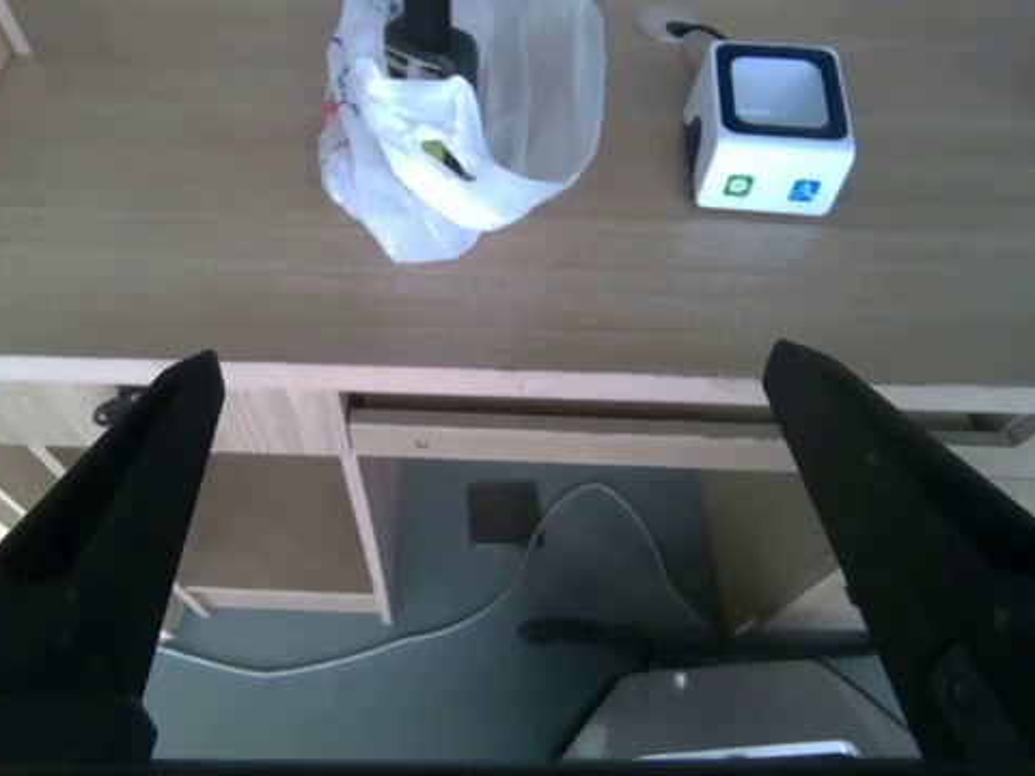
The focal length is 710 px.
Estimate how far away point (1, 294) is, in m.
0.463
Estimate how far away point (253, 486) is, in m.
1.033
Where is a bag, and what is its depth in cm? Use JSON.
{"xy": [518, 130], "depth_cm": 53.6}
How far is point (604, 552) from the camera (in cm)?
108.5
